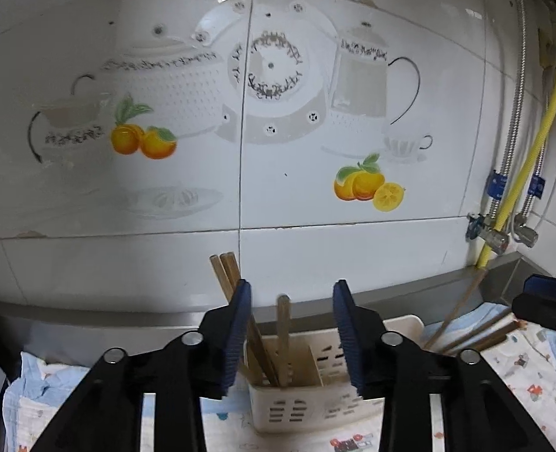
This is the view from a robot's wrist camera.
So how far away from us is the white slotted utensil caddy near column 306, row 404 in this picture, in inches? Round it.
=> About 9 in
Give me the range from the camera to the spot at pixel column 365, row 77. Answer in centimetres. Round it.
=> About 24 cm
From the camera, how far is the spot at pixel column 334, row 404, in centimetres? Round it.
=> About 23 cm
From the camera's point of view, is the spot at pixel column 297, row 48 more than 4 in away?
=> Yes
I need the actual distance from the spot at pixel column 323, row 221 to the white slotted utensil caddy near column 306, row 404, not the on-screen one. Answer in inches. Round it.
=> About 8 in
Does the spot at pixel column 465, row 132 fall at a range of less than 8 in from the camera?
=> No
